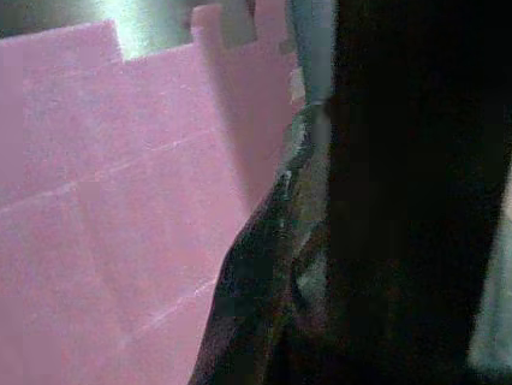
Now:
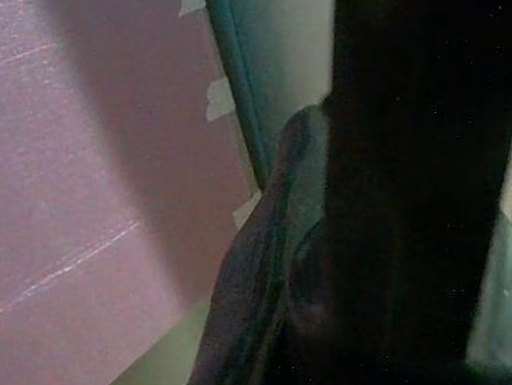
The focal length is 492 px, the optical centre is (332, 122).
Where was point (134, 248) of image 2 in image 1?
hidden
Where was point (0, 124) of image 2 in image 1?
[191, 175]
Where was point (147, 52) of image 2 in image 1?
[271, 127]
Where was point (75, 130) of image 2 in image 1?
[228, 181]
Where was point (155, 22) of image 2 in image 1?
[277, 107]
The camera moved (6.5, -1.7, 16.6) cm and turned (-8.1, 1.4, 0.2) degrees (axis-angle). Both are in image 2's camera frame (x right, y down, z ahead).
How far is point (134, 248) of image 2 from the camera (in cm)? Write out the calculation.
Match in image 1: hidden, so can't triangulate
Depth by eye ≈ 42.0 cm
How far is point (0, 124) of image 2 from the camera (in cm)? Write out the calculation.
Match in image 1: (191, 175)
Lens distortion: small
With the camera's turn undone = (191, 175) rotated by (8.1, -1.4, -0.2) degrees = (179, 106)
Parallax in x = 179 - 0 = 179 px
Pixels from centre = 179 - 332 = -153 px
Depth = (focal length * move right - pixels from centre * move ahead) / parallax = (492 * 6.5 - (-153) * 16.6) / 179 = (3198 - (-2539.8)) / 179 = 5737.8 / 179 = 32.1 cm
